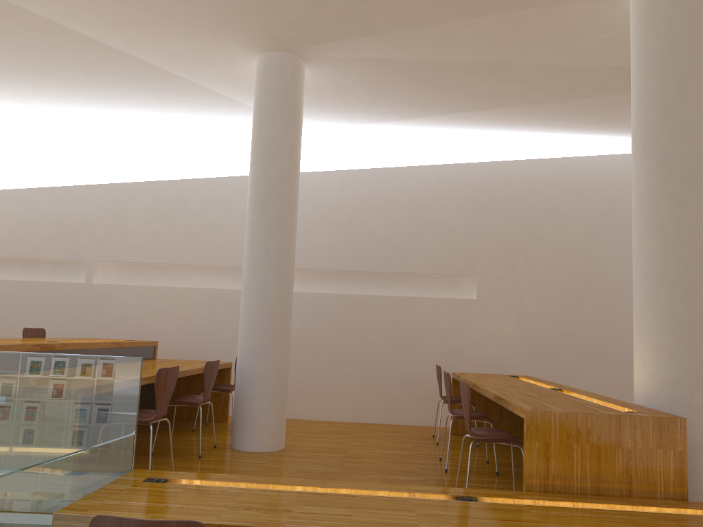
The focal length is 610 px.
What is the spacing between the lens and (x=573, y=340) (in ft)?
21.5

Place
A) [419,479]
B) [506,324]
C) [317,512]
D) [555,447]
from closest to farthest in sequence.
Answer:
[317,512], [555,447], [419,479], [506,324]

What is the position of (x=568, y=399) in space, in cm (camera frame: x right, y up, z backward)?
(130, -81, -366)

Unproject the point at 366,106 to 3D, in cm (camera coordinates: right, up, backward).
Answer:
(16, 159, -614)

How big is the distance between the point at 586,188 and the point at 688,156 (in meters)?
3.32

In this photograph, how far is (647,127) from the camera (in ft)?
11.9

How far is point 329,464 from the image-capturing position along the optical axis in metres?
4.37

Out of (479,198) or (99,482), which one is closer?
(99,482)

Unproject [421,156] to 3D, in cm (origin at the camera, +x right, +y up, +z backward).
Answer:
(80, 124, -700)

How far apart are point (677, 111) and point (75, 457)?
11.9ft

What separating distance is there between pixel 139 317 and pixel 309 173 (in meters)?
2.50

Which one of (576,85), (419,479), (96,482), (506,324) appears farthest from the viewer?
(506,324)

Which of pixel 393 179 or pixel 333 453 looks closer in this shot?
pixel 333 453

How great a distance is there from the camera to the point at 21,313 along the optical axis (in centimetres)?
689

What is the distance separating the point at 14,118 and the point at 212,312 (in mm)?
3244

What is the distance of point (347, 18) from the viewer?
177 inches

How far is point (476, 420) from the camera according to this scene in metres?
4.51

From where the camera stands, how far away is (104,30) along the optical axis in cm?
508

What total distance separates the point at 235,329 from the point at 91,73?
117 inches

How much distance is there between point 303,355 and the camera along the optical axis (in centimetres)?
668

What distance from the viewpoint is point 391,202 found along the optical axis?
6.83 m

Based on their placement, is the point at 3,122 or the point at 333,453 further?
the point at 3,122

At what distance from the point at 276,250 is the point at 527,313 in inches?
122
